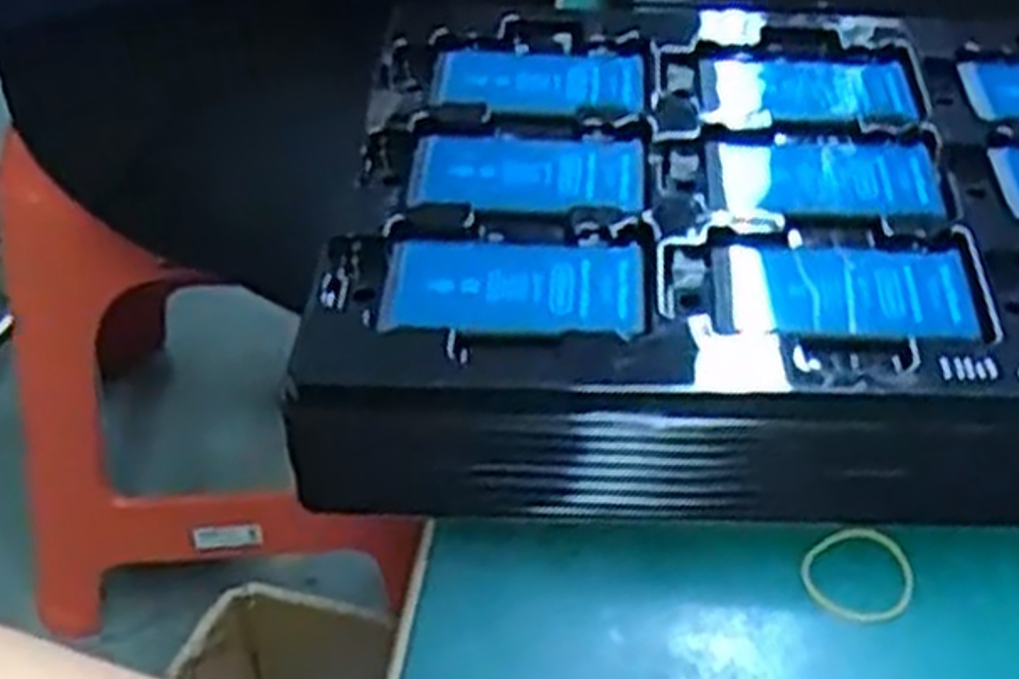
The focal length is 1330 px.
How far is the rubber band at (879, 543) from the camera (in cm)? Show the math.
Edges: (799, 574), (914, 575)
Physical size ~ 3.5 cm
Size in pixels = sqrt((914 - 799)**2 + (575 - 574)**2) = 115 px
Depth = focal length * physical size / size in pixels = 1330 * 3.5 / 115 = 40.5 cm
